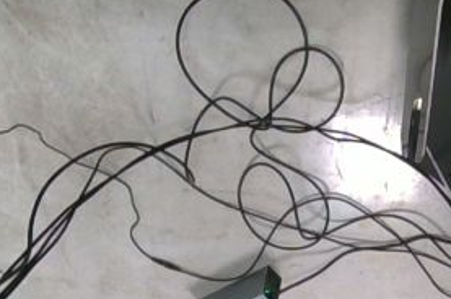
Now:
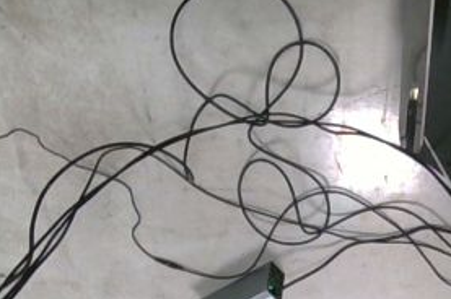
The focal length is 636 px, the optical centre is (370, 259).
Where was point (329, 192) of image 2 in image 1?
[329, 198]
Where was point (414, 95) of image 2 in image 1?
[417, 104]
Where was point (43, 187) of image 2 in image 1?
[43, 184]
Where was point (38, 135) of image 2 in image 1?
[40, 132]
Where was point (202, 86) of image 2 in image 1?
[206, 89]
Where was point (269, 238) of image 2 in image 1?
[267, 241]
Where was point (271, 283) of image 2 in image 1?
[267, 287]
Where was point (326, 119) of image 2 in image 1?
[328, 125]
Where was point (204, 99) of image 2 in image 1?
[207, 102]
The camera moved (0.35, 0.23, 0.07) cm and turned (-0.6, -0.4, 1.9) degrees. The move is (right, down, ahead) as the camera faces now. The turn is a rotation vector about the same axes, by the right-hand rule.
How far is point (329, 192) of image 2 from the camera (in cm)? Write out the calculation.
In image 1: (329, 198)
Lens distortion: small
With the camera's turn undone = (329, 198) rotated by (0.6, 0.4, -1.9) degrees = (331, 193)
Shift in x = 331 − 329 = 2 px, too small to triangulate
Estimated depth ≈ 129.3 cm
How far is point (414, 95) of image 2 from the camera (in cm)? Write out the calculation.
In image 1: (417, 104)
Lens distortion: small
With the camera's turn undone = (417, 104) rotated by (0.6, 0.4, -1.9) degrees = (416, 95)
Shift in x = 416 − 414 = 2 px, too small to triangulate
Estimated depth ≈ 91.4 cm
